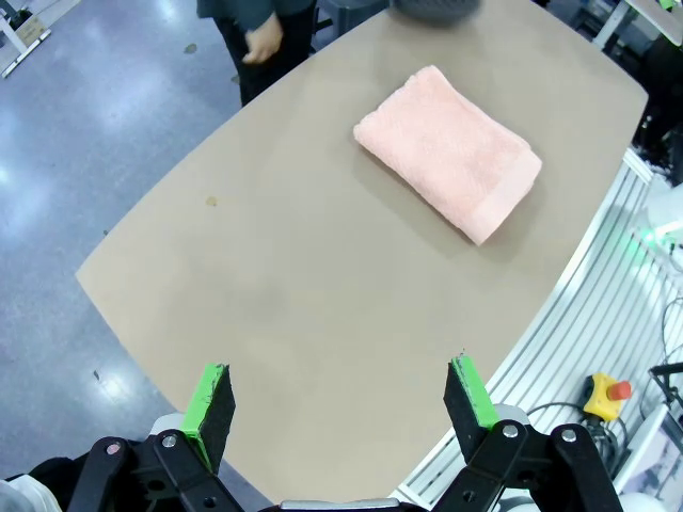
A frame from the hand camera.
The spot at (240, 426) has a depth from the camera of 49.5 centimetres.
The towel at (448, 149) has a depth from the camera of 54.8 centimetres.
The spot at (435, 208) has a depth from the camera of 56.6 centimetres.
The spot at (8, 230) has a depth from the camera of 150.4 centimetres.
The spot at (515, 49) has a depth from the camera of 70.5 centimetres.
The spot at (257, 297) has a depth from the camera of 54.8 centimetres.
